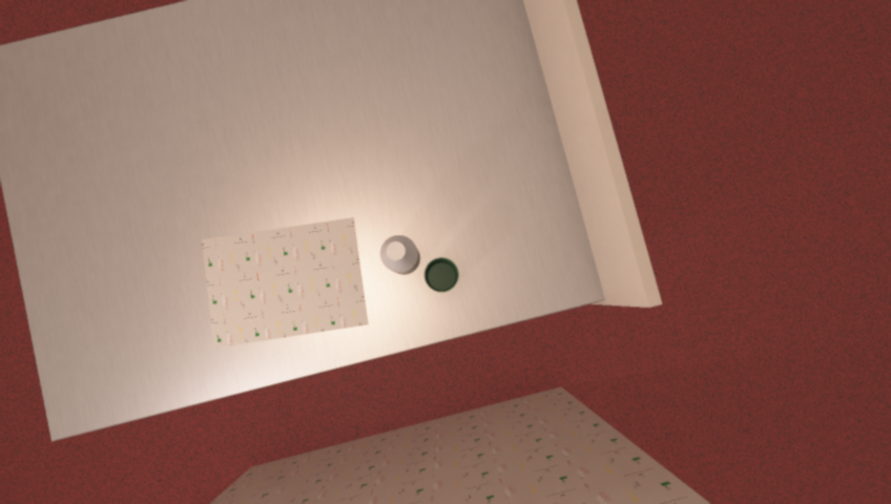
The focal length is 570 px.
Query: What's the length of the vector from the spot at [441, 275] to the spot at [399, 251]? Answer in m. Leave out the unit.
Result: 0.193
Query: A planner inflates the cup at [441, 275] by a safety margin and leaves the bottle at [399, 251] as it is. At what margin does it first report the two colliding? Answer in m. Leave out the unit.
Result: 0.018
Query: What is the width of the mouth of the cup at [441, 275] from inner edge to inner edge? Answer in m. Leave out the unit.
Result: 0.058
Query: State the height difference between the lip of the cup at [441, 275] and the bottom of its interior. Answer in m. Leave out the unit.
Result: 0.090
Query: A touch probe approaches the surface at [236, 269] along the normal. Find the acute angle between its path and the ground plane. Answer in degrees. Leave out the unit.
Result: 90
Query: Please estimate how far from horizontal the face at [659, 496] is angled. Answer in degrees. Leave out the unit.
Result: 90
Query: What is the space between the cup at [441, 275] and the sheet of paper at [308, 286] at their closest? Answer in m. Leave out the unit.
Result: 0.124
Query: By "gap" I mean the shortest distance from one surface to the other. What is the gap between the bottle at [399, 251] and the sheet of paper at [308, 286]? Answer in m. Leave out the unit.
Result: 0.053
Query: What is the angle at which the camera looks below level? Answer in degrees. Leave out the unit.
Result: 86
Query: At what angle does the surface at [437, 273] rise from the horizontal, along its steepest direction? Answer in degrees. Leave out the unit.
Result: 1
